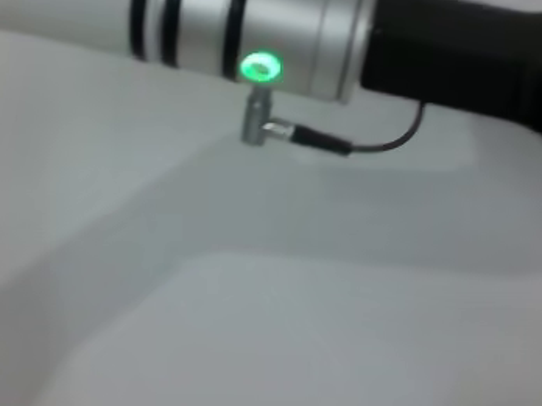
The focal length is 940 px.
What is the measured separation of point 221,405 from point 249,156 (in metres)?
0.143

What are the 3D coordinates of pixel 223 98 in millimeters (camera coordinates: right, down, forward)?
(-27, -59, 527)

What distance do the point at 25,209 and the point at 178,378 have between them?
0.488 feet

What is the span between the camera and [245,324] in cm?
43.4

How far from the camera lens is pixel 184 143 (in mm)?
515

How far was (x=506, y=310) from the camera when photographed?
405 millimetres

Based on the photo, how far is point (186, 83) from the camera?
54.5 centimetres

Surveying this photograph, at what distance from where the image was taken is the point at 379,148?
0.476 metres

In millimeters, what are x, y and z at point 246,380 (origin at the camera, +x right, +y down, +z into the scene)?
(-11, 77, 414)

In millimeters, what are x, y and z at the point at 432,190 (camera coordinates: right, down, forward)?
(77, -6, 452)

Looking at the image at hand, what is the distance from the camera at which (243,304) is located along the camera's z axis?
1.448ft

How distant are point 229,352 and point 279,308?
30 mm

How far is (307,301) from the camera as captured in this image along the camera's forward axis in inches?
17.06

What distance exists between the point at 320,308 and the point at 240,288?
0.041m

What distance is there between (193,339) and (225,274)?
37 mm

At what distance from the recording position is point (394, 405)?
0.392 meters

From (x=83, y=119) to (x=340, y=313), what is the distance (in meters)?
0.209

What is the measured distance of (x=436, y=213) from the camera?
0.443m
